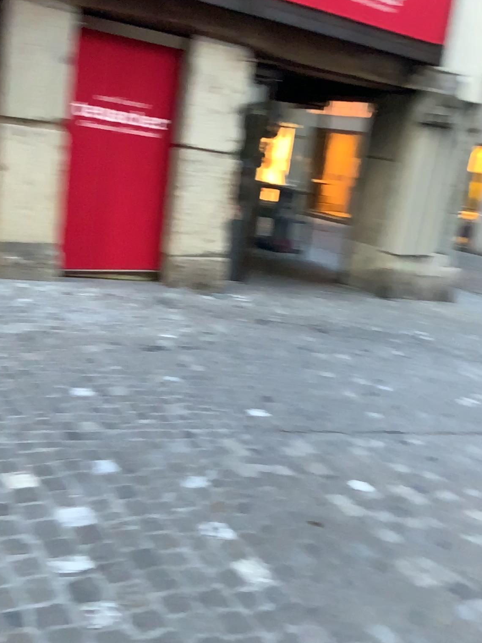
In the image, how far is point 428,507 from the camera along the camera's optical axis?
3029 mm

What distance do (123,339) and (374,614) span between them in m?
2.81

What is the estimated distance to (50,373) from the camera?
12.1ft

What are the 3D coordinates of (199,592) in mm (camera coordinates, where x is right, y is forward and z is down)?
(-127, 2108, 839)

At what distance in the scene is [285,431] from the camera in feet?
11.9

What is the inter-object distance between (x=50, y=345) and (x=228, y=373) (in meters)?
1.12

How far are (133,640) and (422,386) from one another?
353 centimetres

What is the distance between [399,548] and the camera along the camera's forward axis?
2.61 metres

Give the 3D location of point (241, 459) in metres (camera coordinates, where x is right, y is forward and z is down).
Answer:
(0.00, 3.15, 0.64)

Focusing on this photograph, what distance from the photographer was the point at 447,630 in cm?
216

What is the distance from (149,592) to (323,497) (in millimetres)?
1079

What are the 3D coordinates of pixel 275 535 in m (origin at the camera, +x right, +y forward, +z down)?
(0.13, 2.53, 0.80)

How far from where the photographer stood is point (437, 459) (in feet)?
11.9

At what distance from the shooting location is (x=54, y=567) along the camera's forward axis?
2.08m

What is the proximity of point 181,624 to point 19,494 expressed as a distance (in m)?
0.85

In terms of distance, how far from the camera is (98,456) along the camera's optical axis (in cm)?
287

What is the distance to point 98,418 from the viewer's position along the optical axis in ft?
10.7
